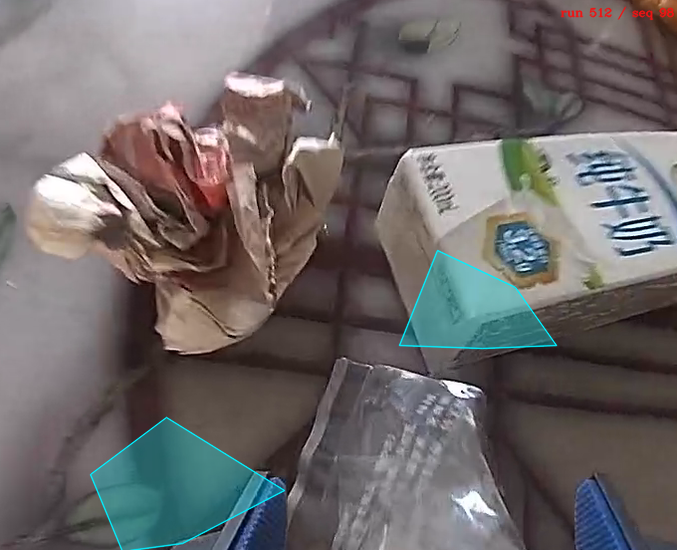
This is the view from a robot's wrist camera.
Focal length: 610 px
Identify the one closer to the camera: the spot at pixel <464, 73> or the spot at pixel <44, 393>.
spot at pixel <44, 393>
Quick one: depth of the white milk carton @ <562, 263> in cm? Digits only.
15.3
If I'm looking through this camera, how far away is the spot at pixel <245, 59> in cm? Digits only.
22.8
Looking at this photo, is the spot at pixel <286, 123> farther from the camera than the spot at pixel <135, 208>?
yes
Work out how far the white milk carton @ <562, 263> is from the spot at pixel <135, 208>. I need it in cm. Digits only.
10.8
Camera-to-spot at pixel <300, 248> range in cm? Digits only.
16.2
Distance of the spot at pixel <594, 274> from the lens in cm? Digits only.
15.3
